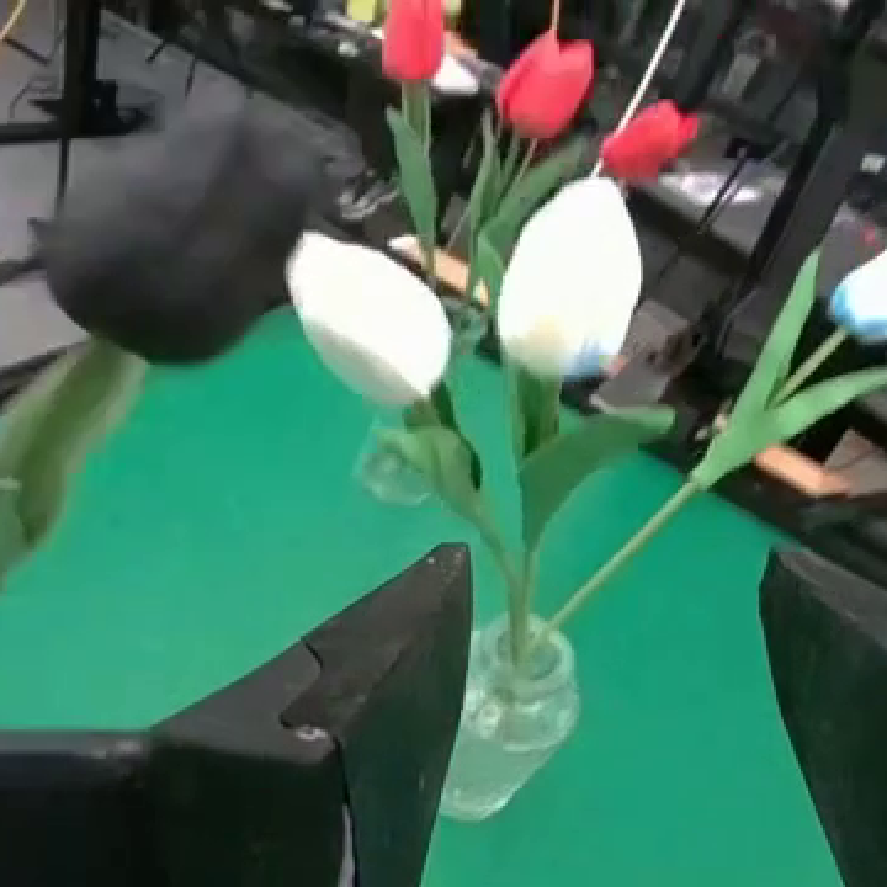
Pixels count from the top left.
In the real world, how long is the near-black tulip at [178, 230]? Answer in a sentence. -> Along its longest axis, the near-black tulip at [178, 230] measures 0.045 meters.
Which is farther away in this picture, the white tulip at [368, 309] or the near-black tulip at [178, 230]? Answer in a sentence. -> Between the near-black tulip at [178, 230] and the white tulip at [368, 309], the one that lies farther from the camera is the white tulip.
